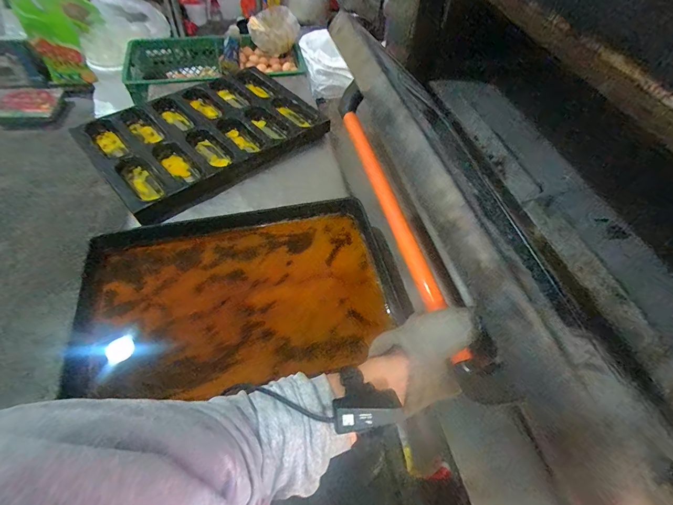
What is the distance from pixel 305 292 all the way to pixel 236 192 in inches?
13.93

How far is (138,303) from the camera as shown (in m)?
0.702

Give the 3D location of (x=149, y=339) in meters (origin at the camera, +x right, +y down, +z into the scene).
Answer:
(-0.359, 0.167, 0.666)

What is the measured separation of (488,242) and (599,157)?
473mm

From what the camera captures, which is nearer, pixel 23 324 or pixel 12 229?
pixel 23 324

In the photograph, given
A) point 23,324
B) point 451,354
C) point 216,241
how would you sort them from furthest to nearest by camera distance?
point 23,324 > point 216,241 > point 451,354

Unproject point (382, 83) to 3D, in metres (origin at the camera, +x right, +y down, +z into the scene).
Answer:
(0.077, -0.280, 0.576)

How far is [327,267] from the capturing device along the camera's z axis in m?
0.784

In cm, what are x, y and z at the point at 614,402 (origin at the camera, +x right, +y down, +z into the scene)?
(25.9, 14.0, 32.3)

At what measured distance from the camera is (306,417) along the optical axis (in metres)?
0.366

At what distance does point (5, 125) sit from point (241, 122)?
1646 mm

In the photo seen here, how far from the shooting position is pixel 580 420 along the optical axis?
295 mm

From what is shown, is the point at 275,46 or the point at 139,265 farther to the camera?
the point at 275,46

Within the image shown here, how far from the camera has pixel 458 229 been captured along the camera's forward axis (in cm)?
42.2

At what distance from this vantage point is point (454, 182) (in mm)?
433

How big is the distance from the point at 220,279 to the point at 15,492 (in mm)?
618

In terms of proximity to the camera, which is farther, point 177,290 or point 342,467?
point 342,467

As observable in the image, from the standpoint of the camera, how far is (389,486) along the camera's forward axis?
43.06 inches

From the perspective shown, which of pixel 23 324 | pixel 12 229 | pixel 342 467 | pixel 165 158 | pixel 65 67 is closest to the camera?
pixel 165 158

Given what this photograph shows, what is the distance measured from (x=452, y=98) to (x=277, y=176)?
0.493 m

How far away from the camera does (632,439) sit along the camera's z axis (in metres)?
0.294

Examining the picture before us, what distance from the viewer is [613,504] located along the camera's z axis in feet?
0.873

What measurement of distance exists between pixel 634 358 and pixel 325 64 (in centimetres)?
128.0
